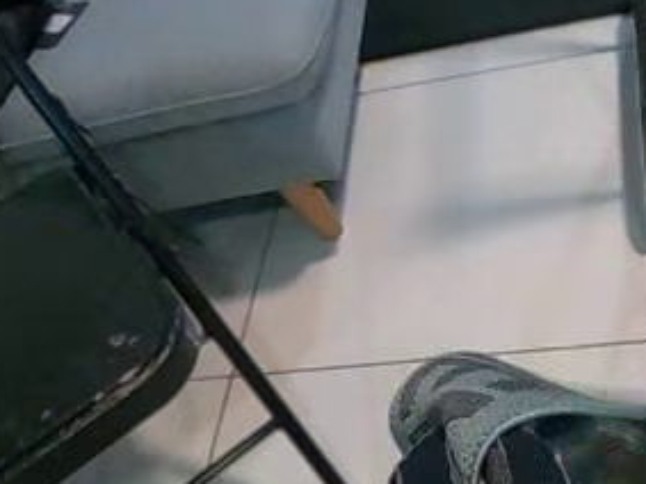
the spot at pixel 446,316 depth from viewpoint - 40.0 inches
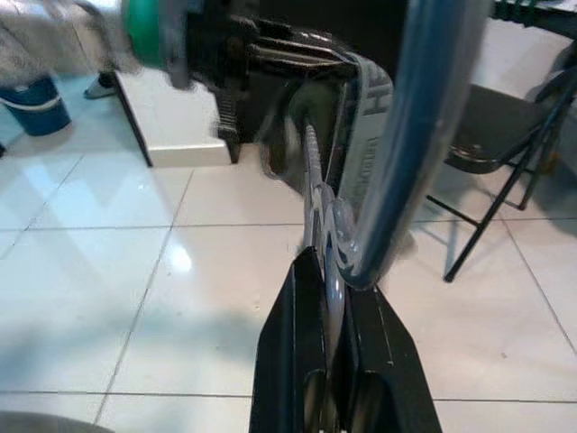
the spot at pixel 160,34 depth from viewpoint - 7.7 inches
